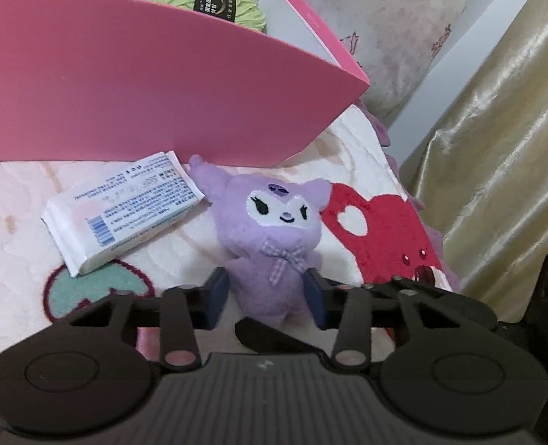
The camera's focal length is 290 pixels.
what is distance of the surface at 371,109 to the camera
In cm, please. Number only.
50.7

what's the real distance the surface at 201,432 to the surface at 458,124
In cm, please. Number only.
65.4

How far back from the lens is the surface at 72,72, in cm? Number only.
9.4

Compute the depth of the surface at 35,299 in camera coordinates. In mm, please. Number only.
104

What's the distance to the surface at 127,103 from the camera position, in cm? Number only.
12.7

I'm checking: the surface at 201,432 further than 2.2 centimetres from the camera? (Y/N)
Y

